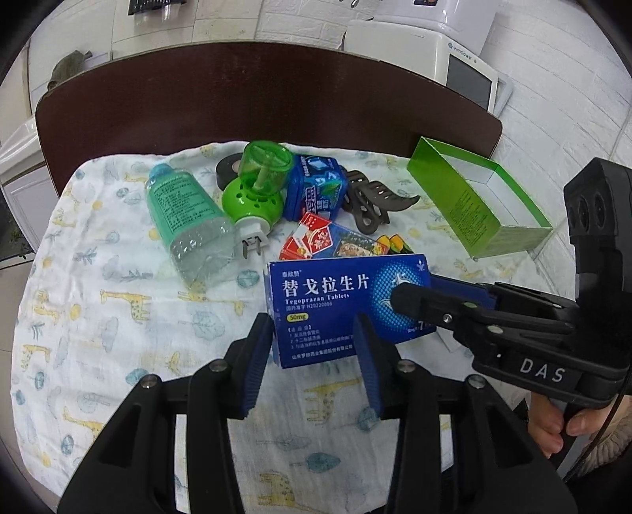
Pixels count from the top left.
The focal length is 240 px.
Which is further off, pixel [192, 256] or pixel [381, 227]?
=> pixel [381, 227]
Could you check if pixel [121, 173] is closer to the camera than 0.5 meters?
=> yes
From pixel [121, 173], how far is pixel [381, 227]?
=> 0.347 meters
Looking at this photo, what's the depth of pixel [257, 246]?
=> 0.201 meters
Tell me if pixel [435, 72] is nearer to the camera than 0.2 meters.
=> no
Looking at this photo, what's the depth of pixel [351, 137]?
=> 0.323 meters
